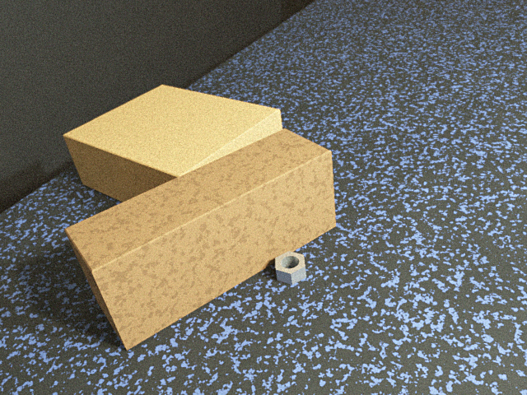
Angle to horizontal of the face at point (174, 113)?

Approx. 0 degrees.

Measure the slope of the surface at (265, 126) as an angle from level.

Approx. 90 degrees.

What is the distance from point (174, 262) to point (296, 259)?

Approx. 0.085 m.

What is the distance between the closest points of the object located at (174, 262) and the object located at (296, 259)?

Approx. 0.006 m.

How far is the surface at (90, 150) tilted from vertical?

Approx. 1 degree.

